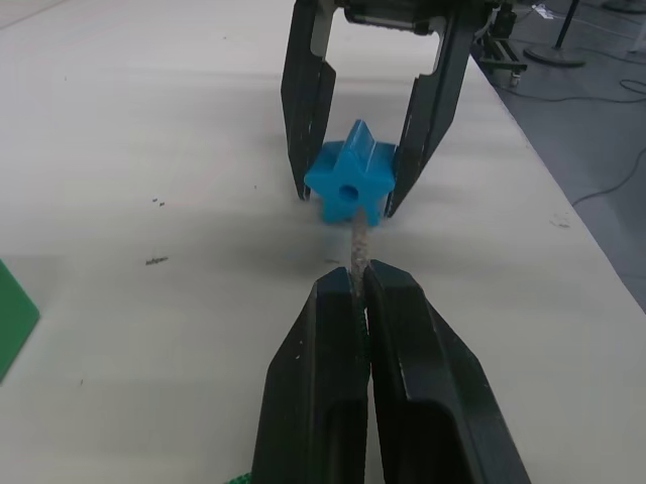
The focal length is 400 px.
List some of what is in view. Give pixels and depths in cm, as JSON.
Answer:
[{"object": "blue block", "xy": [350, 184], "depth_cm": 14.5}]

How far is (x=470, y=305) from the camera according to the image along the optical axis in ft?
0.432

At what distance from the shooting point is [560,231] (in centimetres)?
16.2

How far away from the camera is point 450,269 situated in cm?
14.3

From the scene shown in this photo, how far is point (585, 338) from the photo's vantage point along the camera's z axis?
12.4cm

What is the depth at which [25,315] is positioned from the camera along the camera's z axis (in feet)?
0.375

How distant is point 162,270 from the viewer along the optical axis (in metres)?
0.137

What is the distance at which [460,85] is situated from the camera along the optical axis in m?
0.135

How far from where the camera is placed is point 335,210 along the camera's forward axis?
15.4 cm

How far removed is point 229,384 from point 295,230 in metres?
0.065

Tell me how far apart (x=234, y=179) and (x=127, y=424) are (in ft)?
0.355

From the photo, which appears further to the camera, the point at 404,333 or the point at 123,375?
the point at 123,375

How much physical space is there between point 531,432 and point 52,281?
152 millimetres

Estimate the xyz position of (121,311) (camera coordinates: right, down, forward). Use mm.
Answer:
(-63, 22, 124)

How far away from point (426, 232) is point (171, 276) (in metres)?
0.096

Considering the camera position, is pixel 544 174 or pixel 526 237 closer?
pixel 526 237

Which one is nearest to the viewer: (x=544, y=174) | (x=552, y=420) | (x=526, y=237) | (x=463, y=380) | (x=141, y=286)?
(x=463, y=380)

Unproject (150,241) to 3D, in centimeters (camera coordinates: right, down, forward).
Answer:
(-6.4, 0.0, 14.8)
